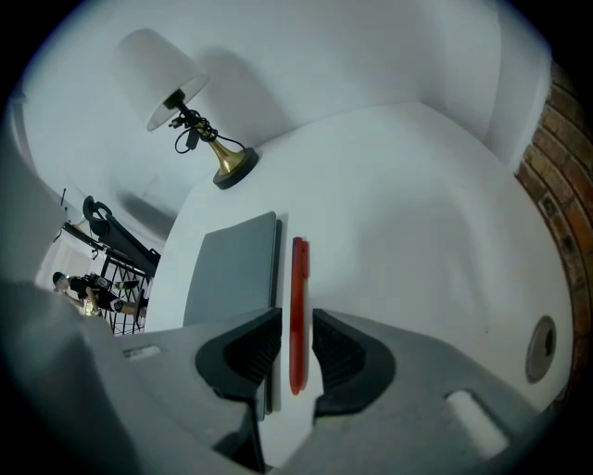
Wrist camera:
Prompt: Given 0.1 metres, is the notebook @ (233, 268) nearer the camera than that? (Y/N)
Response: N

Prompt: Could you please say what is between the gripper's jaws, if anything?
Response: A red pen is between the gripper's black jaws.

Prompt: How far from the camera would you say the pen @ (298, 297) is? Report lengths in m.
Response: 0.125 metres

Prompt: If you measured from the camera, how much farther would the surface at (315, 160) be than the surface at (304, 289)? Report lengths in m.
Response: 0.091 metres

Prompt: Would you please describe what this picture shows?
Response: A gripper with black jaws reaches over a white table with a red pen, a grey notebook and a lamp with a white shade, while a person and some dark equipment are visible in the background at the left and a brick wall at the right.

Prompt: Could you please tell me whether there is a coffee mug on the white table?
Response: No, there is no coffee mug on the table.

